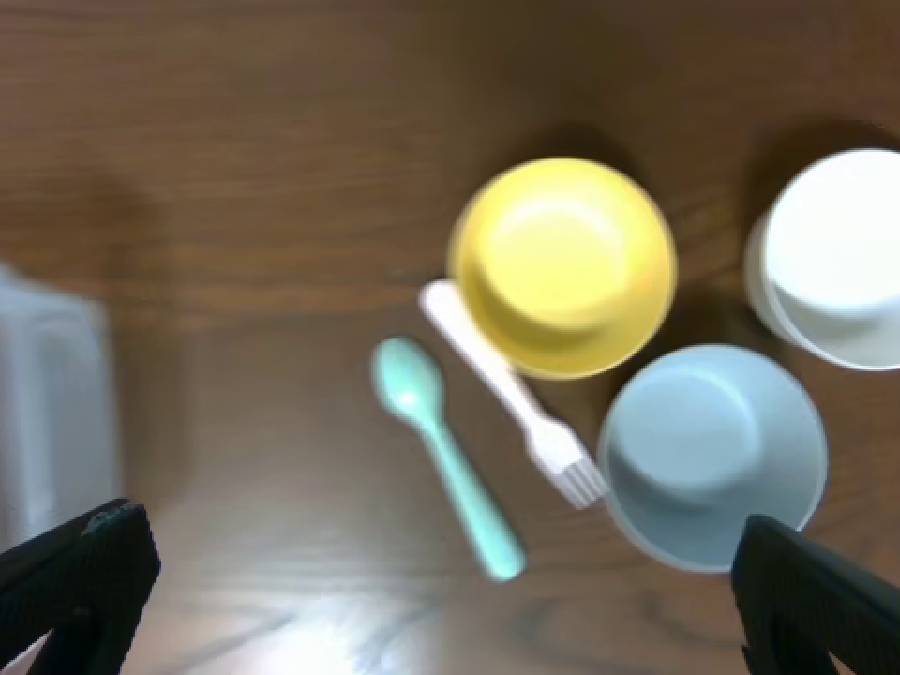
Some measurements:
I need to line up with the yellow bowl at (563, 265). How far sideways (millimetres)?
right by 76 millimetres
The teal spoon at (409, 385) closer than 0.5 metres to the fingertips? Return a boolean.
true
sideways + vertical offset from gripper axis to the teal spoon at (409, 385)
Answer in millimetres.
left by 17 millimetres, down by 108 millimetres
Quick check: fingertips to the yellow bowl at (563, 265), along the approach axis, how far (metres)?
approximately 0.282 metres
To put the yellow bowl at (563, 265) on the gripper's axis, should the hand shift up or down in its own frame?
down
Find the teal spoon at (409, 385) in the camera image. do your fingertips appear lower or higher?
lower
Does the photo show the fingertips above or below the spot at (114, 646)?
above
